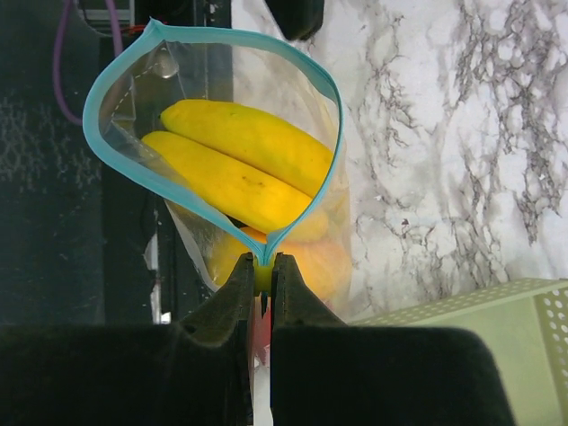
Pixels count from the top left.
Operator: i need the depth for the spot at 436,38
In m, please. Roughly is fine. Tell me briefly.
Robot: 0.46m, roughly.
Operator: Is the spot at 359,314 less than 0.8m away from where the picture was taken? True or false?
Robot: true
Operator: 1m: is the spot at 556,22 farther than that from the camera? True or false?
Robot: false
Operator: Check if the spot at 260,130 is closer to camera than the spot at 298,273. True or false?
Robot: false
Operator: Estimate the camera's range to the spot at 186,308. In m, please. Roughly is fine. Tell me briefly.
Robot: Looks like 0.42m.
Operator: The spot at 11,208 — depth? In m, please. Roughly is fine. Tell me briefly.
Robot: It's 0.41m away.
